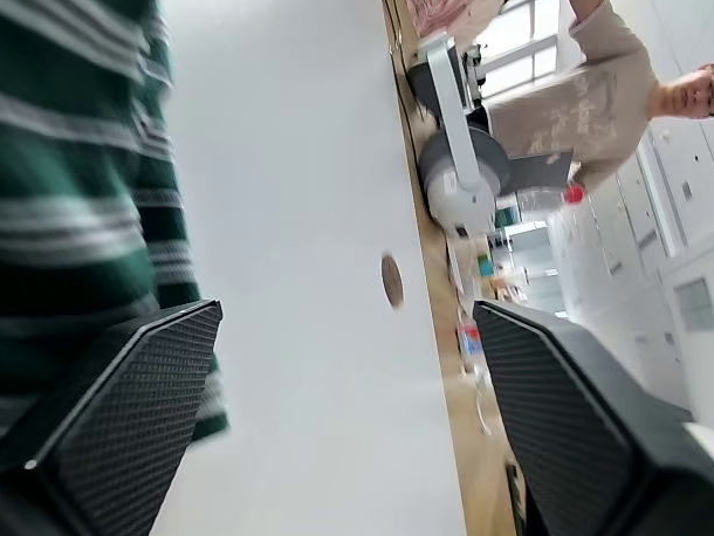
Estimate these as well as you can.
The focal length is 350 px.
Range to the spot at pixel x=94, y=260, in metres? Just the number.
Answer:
0.079
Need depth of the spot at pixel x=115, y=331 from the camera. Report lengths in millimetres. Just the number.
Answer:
68
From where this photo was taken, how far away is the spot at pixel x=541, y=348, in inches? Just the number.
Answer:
2.7
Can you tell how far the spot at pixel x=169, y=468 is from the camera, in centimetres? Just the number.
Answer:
7.5
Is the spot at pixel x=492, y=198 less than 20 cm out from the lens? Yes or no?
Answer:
no
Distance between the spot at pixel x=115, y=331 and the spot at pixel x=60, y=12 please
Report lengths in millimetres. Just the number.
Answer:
79
